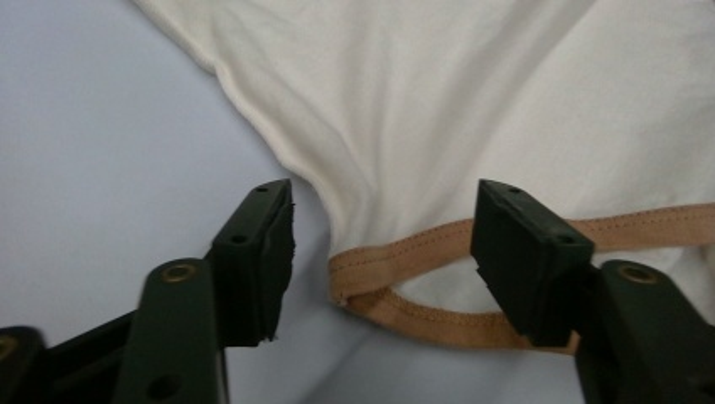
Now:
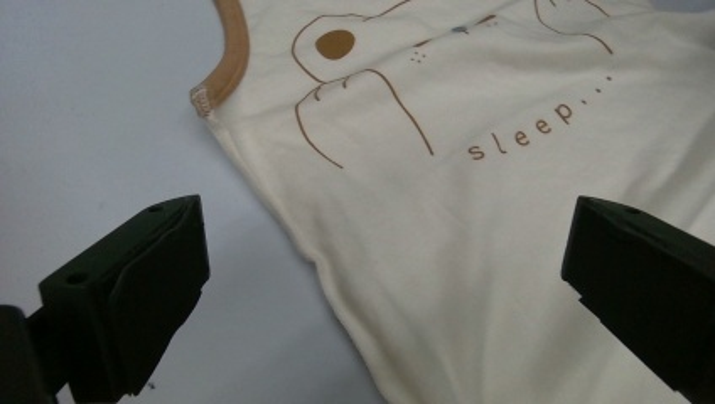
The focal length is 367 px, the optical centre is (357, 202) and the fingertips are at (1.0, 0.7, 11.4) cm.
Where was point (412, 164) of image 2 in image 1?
out of view
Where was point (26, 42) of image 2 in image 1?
out of view
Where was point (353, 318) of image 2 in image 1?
[255, 111]
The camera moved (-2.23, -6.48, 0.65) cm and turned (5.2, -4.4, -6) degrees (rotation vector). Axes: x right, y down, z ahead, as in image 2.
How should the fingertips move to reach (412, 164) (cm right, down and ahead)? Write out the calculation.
Match in image 1: out of view, so can't triangulate
Depth: about 16.9 cm
Right of the camera = (x - centre x) * depth / focal length = (412 - 357) * 16.9 / 367 = 2.5 cm
Down from the camera = (y - centre y) * depth / focal length = (164 - 202) * 16.9 / 367 = -1.7 cm
Offset = (right, down, depth) - fingertips = (2.5, -1.7, 16.9) - (1.0, 0.7, 11.4) = (1.5, -2.4, 5.5) cm
Between the fingers? no
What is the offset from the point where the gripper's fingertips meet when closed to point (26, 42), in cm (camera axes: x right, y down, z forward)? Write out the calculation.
Match in image 1: out of view, so can't triangulate
Depth: about 20.4 cm
Right of the camera: about -18.6 cm
Down from the camera: about -9.0 cm
Offset = (right, down, depth) - fingertips = (-18.6, -9.0, 20.4) - (1.0, 0.7, 11.4) = (-19.6, -9.7, 9.0) cm
Between the fingers? no
